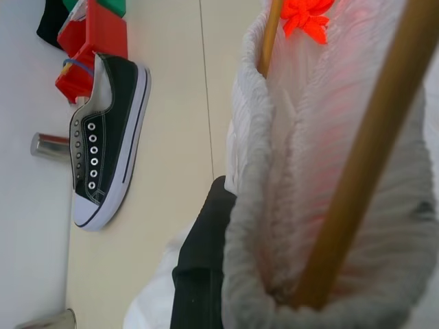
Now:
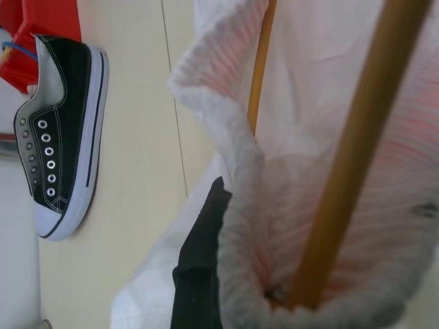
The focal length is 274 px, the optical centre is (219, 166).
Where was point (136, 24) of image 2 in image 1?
[179, 47]
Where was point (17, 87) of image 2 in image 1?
[68, 97]
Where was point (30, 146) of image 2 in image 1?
[79, 144]
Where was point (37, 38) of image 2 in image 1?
[97, 56]
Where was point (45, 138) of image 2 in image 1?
[92, 138]
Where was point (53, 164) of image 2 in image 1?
[96, 161]
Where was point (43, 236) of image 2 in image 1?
[79, 225]
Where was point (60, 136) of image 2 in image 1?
[105, 137]
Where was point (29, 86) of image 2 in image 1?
[77, 97]
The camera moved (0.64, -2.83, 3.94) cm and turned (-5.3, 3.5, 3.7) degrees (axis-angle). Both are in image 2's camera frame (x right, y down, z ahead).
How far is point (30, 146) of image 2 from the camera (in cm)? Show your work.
Match in image 1: (79, 144)
Lens distortion: small
With the camera's turn undone = (79, 144) rotated by (5.3, -3.5, -3.7) degrees = (54, 127)
Disparity in x = 54 − 30 = 24 px
Pixels from centre = 54 − 219 = -165 px
Depth = (focal length × move right − pixels from centre × move ahead) ÷ disparity = (274 × 0.64 − (-165) × 3.94) ÷ 24 = (175.36 − (-650.1)) ÷ 24 = 825.46 ÷ 24 = 34.4 cm
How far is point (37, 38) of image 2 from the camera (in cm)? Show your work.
Match in image 1: (97, 56)
Lens distortion: small
With the camera's turn undone = (97, 56) rotated by (5.3, -3.5, -3.7) degrees = (62, 31)
Disparity in x = 62 − 37 = 25 px
Pixels from centre = 62 − 219 = -157 px
Depth = (focal length × move right − pixels from centre × move ahead) ÷ disparity = (274 × 0.64 − (-157) × 3.94) ÷ 25 = (175.36 − (-618.58)) ÷ 25 = 793.94 ÷ 25 = 31.8 cm
